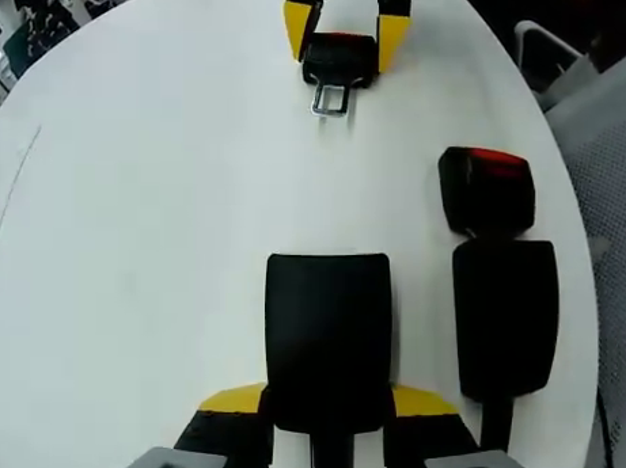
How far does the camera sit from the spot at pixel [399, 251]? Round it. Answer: The spot at pixel [399, 251] sits about 14 centimetres away.
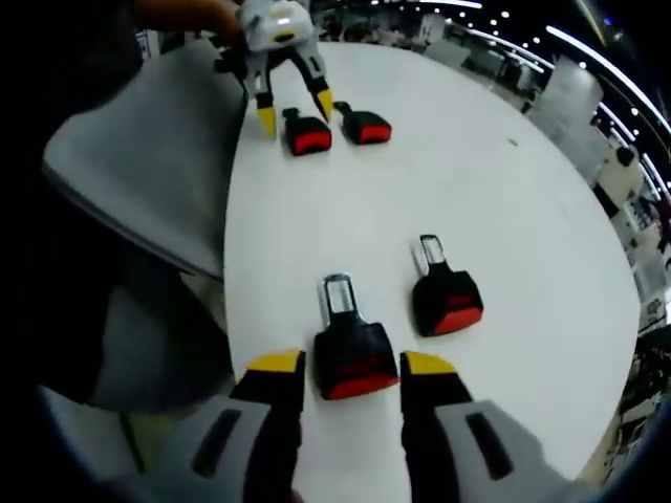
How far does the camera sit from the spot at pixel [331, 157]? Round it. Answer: The spot at pixel [331, 157] sits about 25 centimetres away.
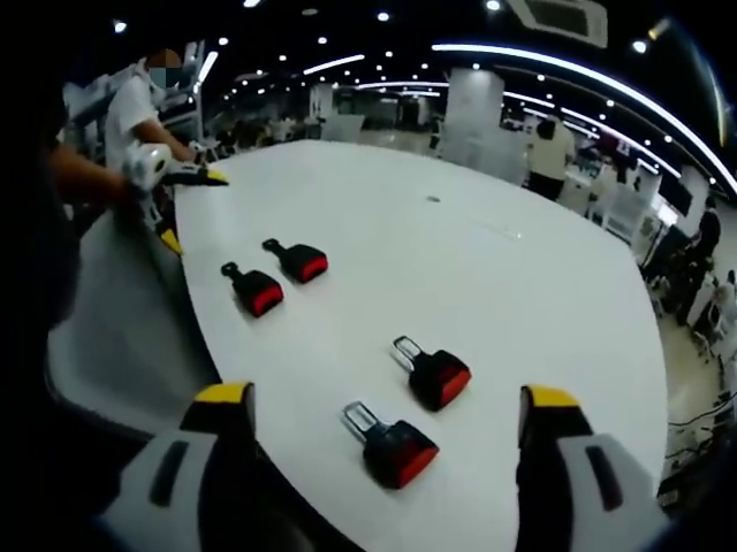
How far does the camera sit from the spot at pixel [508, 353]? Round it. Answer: The spot at pixel [508, 353] sits about 26 centimetres away.
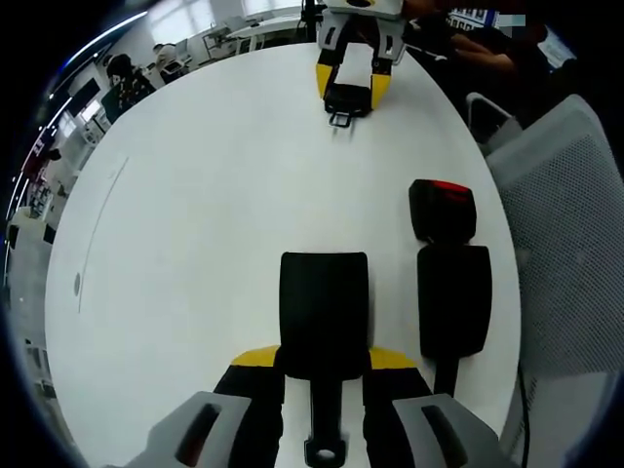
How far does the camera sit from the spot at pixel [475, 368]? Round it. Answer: The spot at pixel [475, 368] sits about 11 centimetres away.
